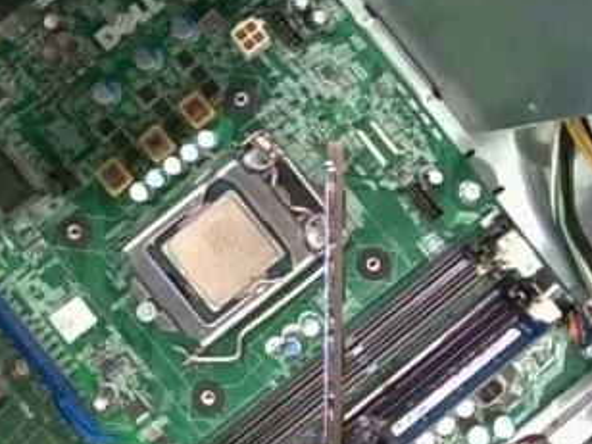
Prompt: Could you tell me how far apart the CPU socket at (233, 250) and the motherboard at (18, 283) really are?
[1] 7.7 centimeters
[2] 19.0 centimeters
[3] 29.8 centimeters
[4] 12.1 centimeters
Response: 1

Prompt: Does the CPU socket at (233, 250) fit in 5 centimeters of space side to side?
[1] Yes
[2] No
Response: 2

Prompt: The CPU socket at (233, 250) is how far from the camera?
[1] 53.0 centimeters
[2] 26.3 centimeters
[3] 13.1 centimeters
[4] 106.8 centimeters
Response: 2

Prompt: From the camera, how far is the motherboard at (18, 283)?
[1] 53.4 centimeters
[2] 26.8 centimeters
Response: 2

